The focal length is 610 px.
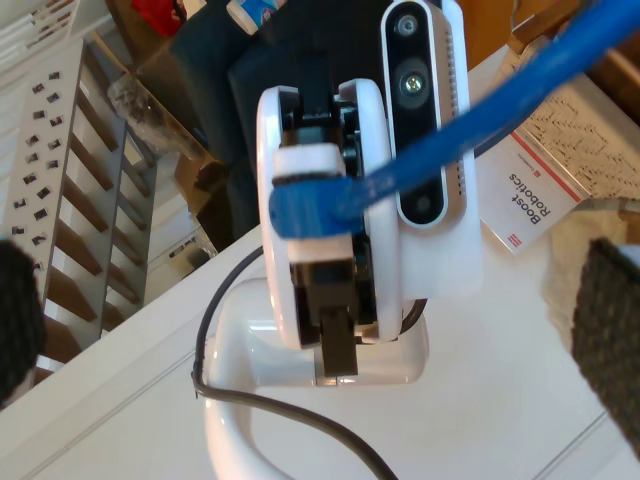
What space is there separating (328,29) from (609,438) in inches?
55.01

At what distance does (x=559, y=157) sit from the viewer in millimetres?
1456

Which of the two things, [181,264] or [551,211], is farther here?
[181,264]

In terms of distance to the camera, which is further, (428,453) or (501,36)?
(501,36)

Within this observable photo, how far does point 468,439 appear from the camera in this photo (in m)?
1.47

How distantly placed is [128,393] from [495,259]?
3.264 ft

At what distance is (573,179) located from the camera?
4.806 ft

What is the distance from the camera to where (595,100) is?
1.28 m

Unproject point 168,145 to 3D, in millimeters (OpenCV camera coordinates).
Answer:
(-989, -574, 3805)

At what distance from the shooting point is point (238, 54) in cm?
201.6

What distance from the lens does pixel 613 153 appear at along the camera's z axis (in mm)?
1304

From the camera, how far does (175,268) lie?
5.33 m

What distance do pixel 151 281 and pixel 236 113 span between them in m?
3.42

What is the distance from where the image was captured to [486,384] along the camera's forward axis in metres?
1.49

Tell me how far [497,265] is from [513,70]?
473 mm

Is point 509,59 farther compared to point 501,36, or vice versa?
point 501,36

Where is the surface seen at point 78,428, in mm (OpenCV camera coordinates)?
(-632, 485, 1559)

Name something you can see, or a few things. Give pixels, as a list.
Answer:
- plug [305,211]
